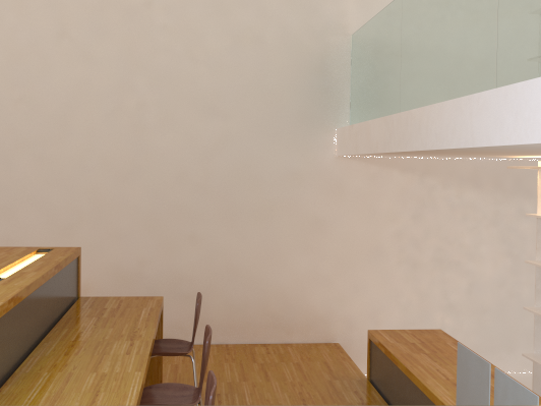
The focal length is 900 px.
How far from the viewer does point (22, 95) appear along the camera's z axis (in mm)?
7182

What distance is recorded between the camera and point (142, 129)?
7266 mm

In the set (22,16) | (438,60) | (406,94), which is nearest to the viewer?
(438,60)

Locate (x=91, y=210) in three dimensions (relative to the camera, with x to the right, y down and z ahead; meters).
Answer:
(-1.42, 0.06, 7.26)

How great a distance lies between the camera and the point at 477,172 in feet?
24.6

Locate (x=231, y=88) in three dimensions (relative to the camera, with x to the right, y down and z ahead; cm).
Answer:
(-31, -93, 731)

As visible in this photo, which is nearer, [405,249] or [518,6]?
[518,6]

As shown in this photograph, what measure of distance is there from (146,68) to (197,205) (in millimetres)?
1157

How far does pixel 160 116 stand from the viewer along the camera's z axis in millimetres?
7274

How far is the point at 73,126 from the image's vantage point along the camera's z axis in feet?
23.7

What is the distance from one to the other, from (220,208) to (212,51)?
4.14ft

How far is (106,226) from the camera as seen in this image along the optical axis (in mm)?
7277

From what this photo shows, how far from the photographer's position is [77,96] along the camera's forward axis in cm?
722

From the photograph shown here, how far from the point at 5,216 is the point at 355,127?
2.85m

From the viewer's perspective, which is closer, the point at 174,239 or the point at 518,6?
the point at 518,6

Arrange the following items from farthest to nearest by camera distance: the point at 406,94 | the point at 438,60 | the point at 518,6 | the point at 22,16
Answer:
the point at 22,16 > the point at 406,94 > the point at 438,60 > the point at 518,6

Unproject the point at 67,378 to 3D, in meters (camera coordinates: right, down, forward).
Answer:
(-0.80, 0.69, 3.63)

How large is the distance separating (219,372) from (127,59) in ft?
8.54

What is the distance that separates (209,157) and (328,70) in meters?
1.20

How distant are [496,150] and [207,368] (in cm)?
314

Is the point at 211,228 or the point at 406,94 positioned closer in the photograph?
the point at 406,94

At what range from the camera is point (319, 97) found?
7.37 m

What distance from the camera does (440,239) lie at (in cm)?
750
